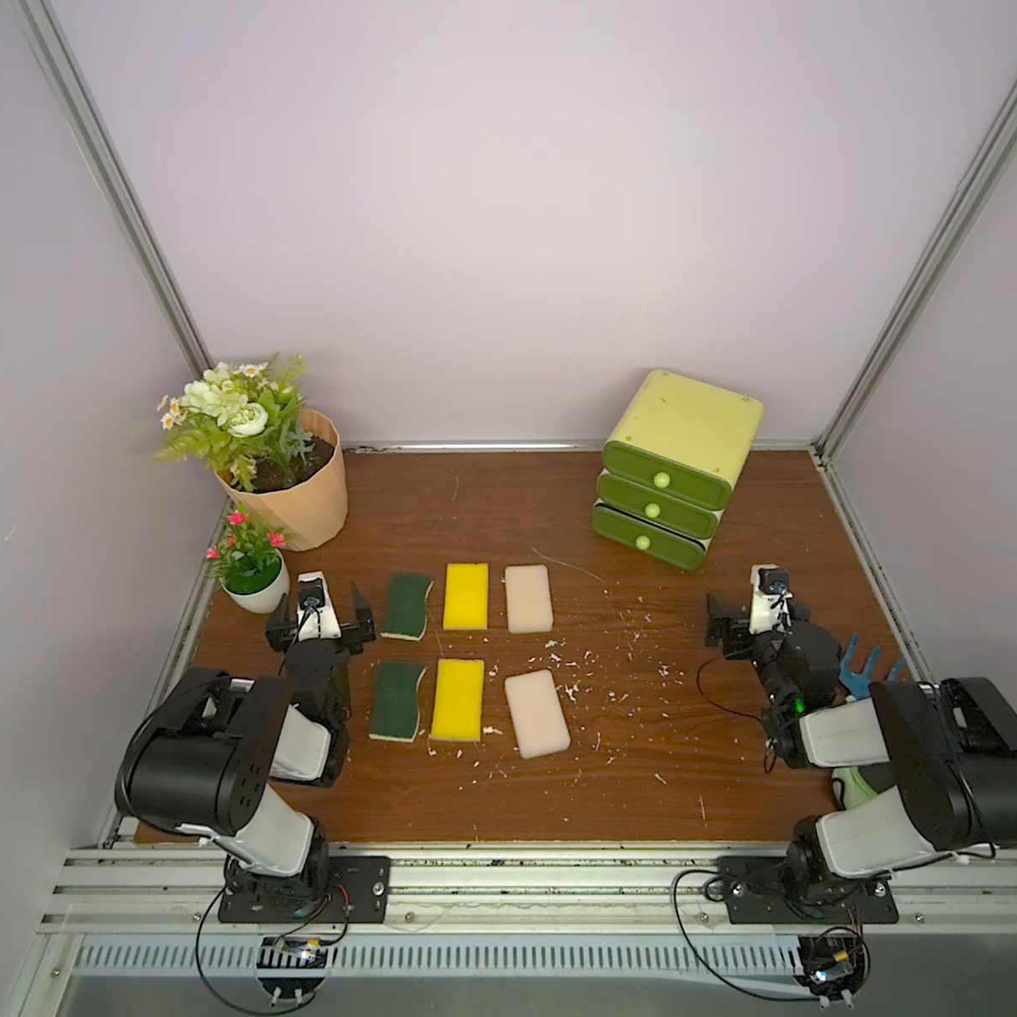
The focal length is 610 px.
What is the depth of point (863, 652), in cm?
94.9
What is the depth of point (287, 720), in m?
0.589
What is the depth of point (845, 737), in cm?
61.0
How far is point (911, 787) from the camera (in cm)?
48.2
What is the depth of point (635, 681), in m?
0.922
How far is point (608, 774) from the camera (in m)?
0.847
